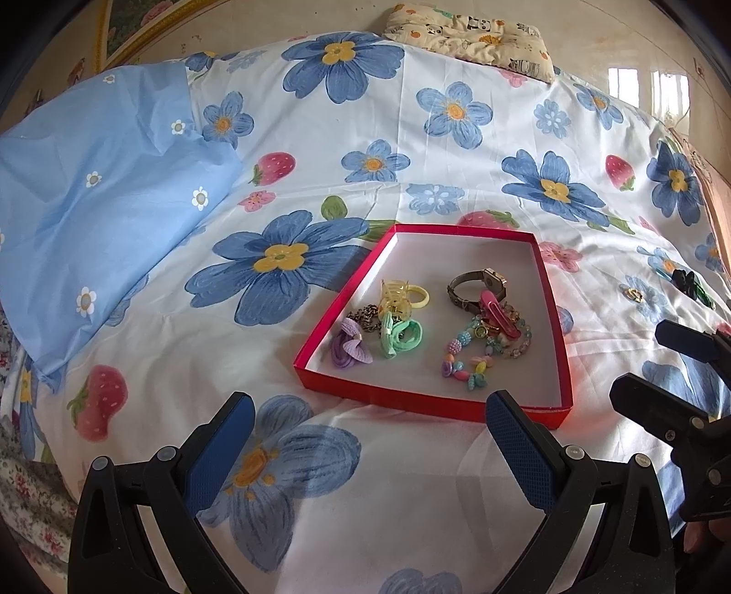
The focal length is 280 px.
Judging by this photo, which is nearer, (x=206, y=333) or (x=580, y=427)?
(x=580, y=427)

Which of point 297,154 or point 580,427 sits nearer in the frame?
point 580,427

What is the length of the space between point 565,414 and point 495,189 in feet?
1.704

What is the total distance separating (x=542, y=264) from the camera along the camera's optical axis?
11.05 inches

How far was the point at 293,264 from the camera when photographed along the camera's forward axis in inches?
14.80

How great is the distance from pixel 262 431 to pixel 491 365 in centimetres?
18.9

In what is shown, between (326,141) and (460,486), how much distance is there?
0.660 metres

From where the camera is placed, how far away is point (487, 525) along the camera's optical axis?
110 millimetres

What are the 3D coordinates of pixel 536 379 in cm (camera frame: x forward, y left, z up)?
(19.8, -13.6, -5.4)

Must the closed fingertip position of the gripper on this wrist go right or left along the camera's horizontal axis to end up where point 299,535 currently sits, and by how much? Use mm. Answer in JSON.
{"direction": "left", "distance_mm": 39}

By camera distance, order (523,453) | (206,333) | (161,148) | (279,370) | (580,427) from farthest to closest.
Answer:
(161,148) → (206,333) → (279,370) → (580,427) → (523,453)

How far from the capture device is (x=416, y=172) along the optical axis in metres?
0.547

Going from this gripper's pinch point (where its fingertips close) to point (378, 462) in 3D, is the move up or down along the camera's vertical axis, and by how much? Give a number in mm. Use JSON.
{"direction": "down", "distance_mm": 52}

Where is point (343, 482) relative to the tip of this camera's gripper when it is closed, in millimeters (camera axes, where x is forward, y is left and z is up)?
(10, 15, -62)

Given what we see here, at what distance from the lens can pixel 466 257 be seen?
362 millimetres

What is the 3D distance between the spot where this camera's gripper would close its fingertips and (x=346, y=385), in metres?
0.078

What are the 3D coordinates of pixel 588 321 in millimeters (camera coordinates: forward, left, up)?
(239, -236, -9)

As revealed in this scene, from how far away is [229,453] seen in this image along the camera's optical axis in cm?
7.9

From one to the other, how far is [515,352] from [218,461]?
0.750 ft

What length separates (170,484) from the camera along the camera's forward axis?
0.159 ft

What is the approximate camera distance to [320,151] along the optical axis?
56.6 cm

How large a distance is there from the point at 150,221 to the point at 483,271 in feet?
1.790

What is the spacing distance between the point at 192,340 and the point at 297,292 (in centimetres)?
13.7

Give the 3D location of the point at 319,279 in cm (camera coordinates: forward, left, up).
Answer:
(33.9, 6.2, 4.1)

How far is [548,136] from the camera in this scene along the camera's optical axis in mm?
497

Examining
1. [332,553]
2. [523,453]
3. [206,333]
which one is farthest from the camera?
[206,333]
